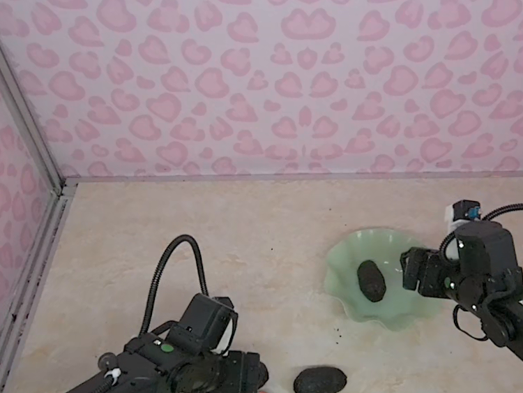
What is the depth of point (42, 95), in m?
1.092
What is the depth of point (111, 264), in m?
1.087
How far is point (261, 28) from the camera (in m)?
0.996
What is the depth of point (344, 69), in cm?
105.6
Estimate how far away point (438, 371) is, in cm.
92.8
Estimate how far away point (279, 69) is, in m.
1.056
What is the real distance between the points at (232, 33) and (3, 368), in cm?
76.1
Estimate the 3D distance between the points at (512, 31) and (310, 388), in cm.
76.1
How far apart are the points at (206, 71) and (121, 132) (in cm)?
25.4
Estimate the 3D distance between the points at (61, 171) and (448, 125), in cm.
90.9
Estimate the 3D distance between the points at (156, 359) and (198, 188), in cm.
66.1
